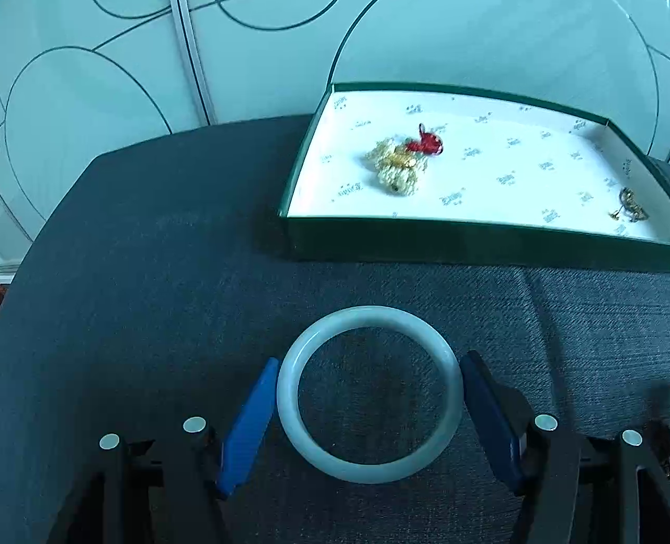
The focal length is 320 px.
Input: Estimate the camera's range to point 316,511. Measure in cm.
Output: 10.7 cm
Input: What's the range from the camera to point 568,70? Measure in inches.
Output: 9.9 in
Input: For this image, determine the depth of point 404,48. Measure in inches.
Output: 11.1 in
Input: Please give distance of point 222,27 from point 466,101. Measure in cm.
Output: 28.6 cm
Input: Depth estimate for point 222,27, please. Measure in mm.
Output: 269 mm
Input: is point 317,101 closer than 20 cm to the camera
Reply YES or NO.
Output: NO
